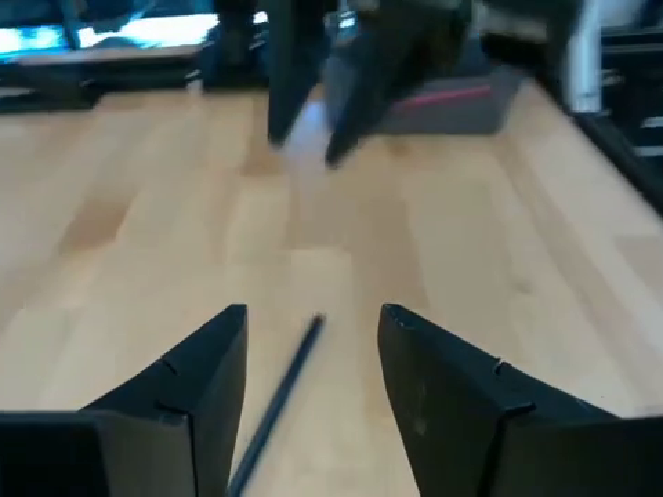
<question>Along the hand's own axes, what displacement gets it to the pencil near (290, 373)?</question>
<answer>Left by 0.1 cm, down by 9.9 cm, forward by 12.5 cm</answer>
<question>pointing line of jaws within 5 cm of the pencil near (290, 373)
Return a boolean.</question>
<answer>False</answer>
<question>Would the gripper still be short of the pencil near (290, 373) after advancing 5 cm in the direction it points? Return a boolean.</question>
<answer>True</answer>
